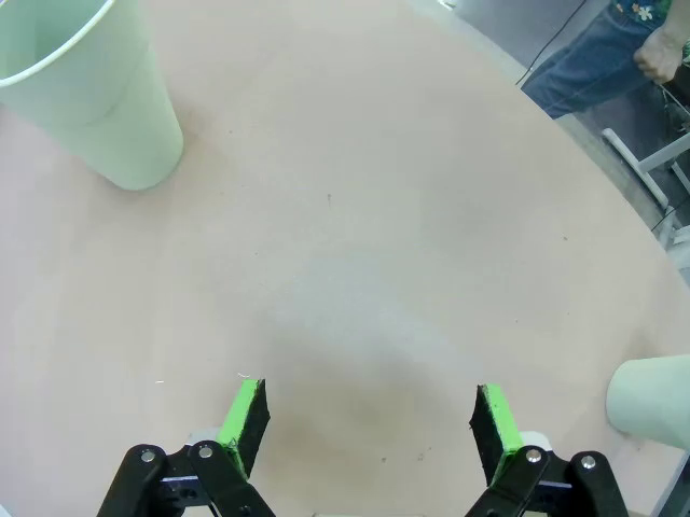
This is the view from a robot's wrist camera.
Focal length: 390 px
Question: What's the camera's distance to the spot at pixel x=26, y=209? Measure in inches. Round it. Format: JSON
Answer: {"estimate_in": 9}

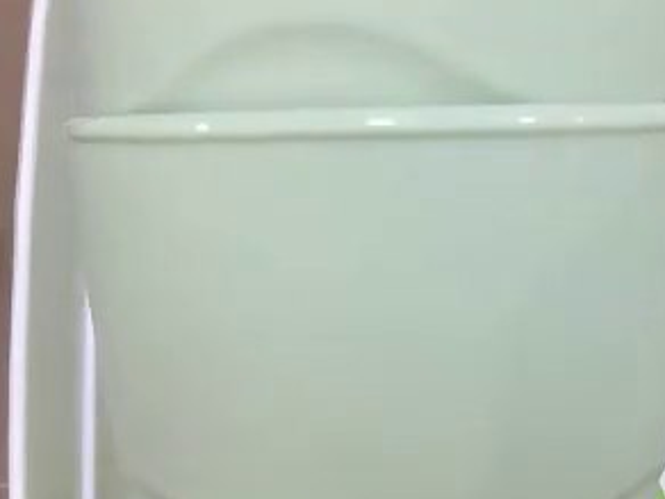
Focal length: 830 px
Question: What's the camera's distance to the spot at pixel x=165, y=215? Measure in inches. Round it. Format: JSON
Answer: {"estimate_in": 3}

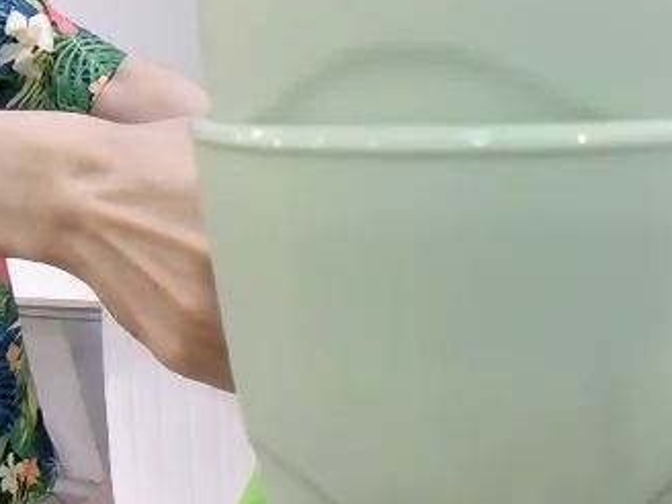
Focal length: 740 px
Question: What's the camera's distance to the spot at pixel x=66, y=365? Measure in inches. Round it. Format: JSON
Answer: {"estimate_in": 83}

